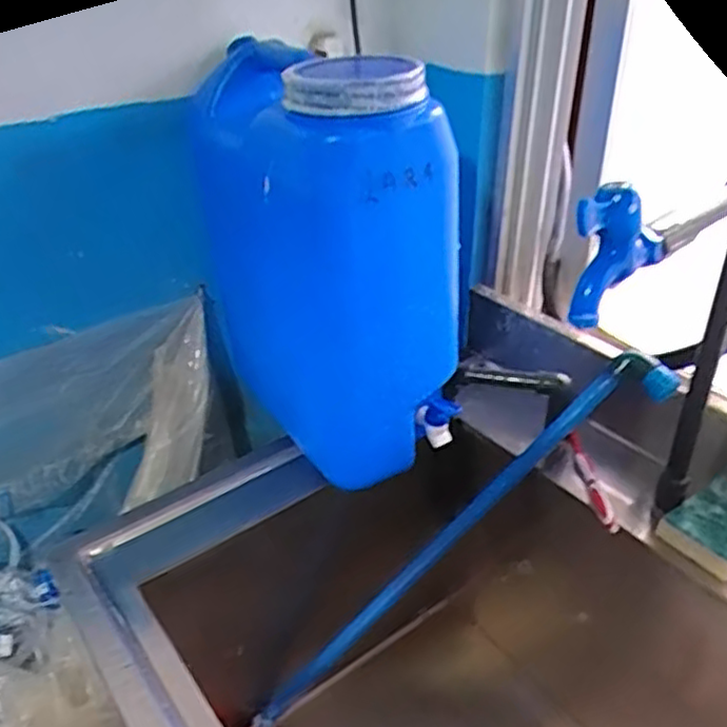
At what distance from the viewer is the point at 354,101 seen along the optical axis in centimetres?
54.4

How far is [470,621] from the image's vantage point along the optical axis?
1005 mm

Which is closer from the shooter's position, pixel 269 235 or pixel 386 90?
pixel 386 90

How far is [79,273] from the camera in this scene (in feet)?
3.069

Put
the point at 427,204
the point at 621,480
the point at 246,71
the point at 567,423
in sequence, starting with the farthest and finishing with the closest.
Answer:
1. the point at 621,480
2. the point at 567,423
3. the point at 246,71
4. the point at 427,204

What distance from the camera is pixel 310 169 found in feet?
1.883

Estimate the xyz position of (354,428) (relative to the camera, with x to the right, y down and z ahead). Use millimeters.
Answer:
(-10, 70, 767)

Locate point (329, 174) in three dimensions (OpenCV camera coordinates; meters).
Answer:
(-0.028, -0.152, 0.569)

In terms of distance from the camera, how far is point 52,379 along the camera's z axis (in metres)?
0.837

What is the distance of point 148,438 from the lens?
93.8 cm

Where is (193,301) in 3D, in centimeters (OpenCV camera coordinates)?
(-21.6, -7.8, 89.5)

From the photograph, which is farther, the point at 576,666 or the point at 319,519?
the point at 576,666

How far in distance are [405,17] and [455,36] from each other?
0.106 m

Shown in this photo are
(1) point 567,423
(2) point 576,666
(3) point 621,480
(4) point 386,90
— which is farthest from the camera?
(2) point 576,666

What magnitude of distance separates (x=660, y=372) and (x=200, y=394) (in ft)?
1.768

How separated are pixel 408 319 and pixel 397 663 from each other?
1.838 ft

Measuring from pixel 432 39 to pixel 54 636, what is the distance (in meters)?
0.890

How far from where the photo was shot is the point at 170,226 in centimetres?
87.9

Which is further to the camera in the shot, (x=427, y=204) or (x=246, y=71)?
(x=246, y=71)

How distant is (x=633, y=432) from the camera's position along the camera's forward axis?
853 mm

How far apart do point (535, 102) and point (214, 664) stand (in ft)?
2.529

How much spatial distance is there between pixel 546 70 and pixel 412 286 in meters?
0.399

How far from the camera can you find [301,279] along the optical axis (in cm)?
68.5
